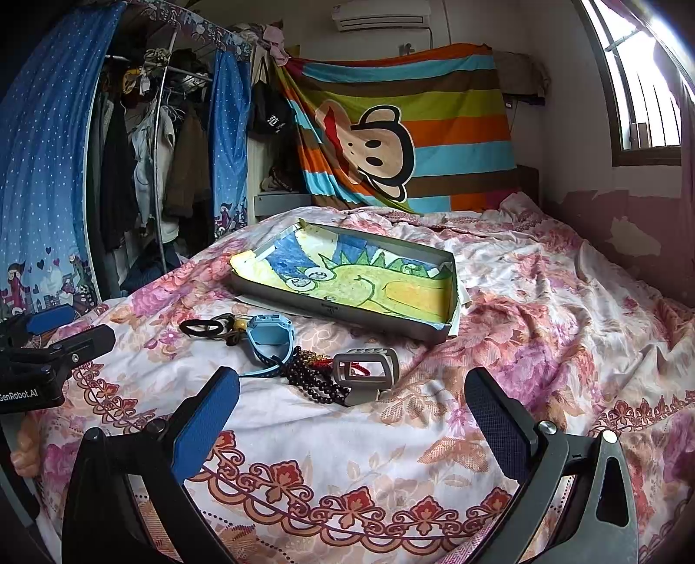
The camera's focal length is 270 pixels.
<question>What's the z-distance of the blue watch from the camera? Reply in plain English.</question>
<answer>It's roughly 1.0 feet from the lens.</answer>
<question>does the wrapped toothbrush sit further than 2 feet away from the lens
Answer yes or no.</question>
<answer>The camera can't see the wrapped toothbrush from here.</answer>
